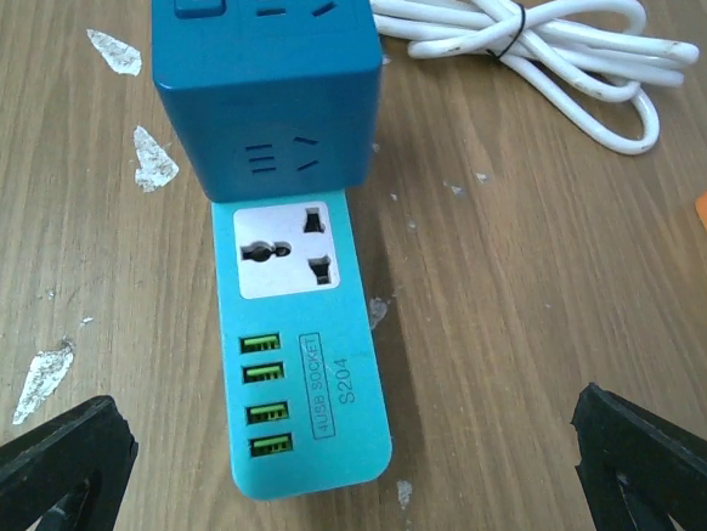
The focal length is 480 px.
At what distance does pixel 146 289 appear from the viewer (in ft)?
0.608

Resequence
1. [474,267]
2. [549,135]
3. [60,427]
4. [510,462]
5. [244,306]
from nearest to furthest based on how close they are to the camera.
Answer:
[60,427] → [244,306] → [510,462] → [474,267] → [549,135]

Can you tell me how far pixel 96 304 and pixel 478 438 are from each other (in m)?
0.154

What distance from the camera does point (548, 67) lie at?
0.740 ft

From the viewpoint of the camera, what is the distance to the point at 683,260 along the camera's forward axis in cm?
21.8

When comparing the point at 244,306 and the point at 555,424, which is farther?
the point at 555,424

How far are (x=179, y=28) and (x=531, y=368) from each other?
6.71 inches

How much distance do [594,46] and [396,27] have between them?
0.094m

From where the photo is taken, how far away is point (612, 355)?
7.76 inches

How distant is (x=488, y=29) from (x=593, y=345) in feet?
0.485

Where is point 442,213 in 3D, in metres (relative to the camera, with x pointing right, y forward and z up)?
(0.040, 0.213, 0.023)

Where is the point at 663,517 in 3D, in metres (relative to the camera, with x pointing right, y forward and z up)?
(0.051, 0.078, -0.041)

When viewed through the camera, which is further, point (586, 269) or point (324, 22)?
point (586, 269)

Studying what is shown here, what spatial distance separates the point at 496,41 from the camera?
222 millimetres

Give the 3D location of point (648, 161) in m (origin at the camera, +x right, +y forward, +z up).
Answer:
(0.148, 0.237, 0.053)

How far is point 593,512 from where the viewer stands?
0.088m

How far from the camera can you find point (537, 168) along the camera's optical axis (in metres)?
0.228

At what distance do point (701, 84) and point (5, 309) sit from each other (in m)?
0.355

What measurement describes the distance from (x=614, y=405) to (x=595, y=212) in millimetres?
163

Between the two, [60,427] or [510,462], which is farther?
[510,462]

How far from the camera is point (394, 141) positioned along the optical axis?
22.4 cm

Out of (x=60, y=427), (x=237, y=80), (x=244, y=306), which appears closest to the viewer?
(x=60, y=427)

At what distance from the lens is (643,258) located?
0.216 meters
